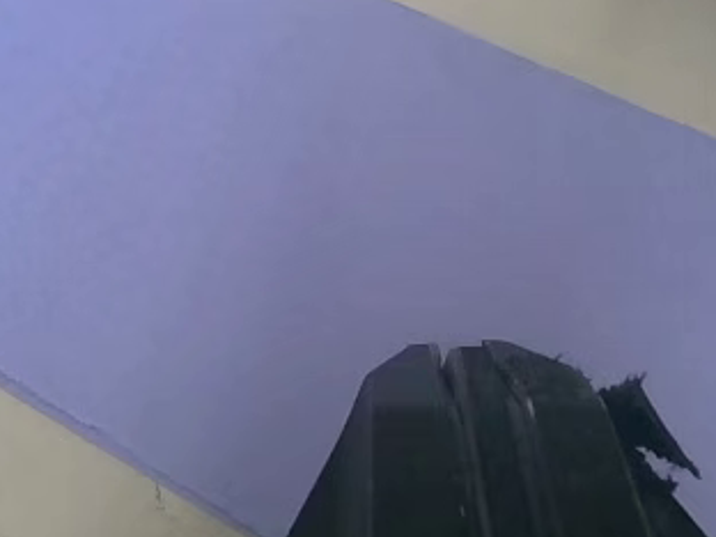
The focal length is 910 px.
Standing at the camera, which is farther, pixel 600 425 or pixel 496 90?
pixel 496 90

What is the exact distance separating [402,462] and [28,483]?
5.1cm

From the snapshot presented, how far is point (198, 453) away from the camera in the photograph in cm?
9.5

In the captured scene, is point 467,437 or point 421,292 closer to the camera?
point 467,437

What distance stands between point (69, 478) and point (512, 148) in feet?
0.215

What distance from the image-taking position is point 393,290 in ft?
0.343

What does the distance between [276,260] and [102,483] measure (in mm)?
31

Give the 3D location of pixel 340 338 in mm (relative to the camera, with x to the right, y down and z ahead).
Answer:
(-2, 8, 101)

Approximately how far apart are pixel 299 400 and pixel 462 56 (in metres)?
0.054

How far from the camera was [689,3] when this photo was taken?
130 mm

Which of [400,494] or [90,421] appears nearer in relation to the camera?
[400,494]

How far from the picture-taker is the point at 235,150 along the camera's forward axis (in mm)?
115

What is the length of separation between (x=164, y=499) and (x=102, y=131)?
0.048 metres

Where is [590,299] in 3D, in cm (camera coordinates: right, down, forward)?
(2.7, 0.4, 10.3)

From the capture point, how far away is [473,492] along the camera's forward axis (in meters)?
0.063

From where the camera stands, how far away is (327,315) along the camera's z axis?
10.3 centimetres

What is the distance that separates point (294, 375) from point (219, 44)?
51mm

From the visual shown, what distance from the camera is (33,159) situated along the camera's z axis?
0.374 feet

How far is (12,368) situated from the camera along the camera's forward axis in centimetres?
10.1

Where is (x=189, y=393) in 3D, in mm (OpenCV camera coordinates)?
(-18, 14, 99)

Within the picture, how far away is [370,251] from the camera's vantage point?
107 mm
